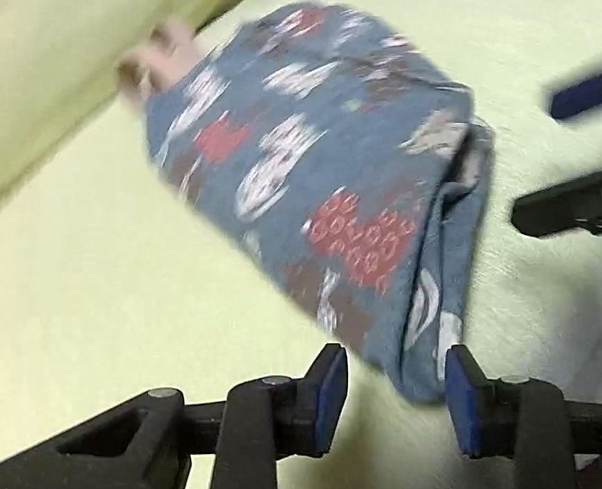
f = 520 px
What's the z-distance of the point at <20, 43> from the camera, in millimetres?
It's 463 millimetres away.
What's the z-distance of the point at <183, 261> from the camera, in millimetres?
It's 295 millimetres away.
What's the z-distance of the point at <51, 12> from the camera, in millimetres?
It's 468 millimetres away.
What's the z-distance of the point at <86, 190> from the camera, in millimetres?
It's 428 millimetres away.
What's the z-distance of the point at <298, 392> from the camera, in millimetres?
It's 105 millimetres away.
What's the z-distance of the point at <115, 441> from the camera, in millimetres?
It's 84 millimetres away.
